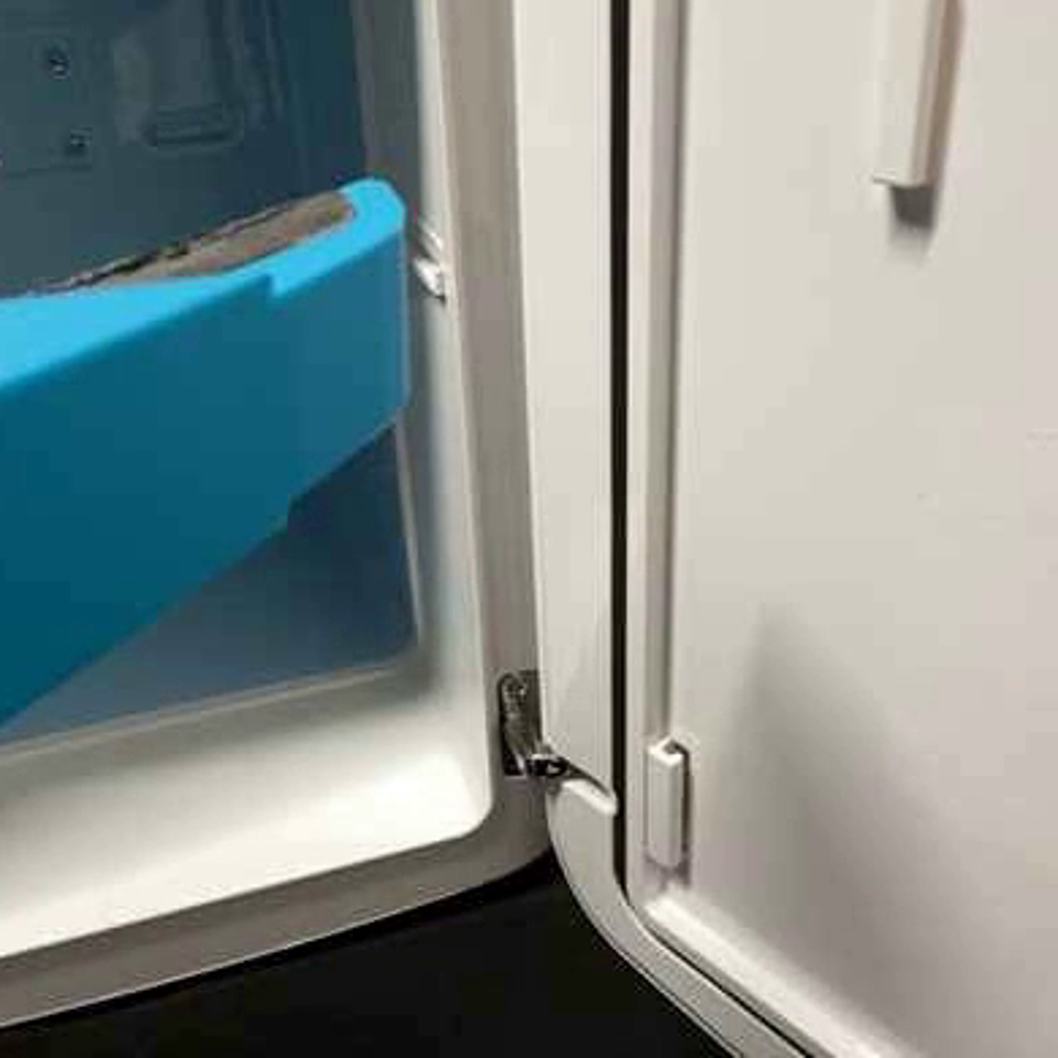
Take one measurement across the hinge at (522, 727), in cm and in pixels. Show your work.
Real span ≈ 2.7 cm
Endpoints: (504, 677), (540, 776)
Span in the image = sqrt((540 - 504)^2 + (776 - 677)^2) = 105 px
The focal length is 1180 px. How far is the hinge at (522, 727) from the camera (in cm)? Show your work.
Distance = focal length * real span / span in the image = 1180 * 2.7 / 105 = 30.3 cm
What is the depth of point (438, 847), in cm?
33.1
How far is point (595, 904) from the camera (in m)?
0.313
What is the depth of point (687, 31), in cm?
21.0
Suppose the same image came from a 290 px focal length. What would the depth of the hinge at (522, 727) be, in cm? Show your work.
Distance = focal length * real span / span in the image = 290 * 2.7 / 105 = 7.5 cm
